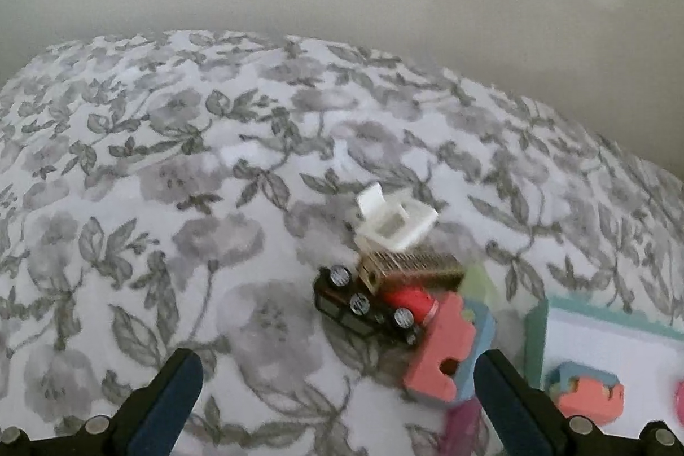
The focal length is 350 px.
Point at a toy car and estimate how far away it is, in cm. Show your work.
Position in the image: (342, 297)
Edge pixels: (316, 278), (415, 344)
Apparent size = sqrt((415 - 316)^2 + (344 - 278)^2) = 119 px
Real size: about 6.9 cm
Distance from the camera = focal length * real size / apparent size = 350 * 6.9 / 119 = 20.3 cm
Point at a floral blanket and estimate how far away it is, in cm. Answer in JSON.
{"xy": [147, 196], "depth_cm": 25.3}
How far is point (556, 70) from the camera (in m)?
0.370
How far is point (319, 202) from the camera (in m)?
0.265
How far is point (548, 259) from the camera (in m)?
0.255
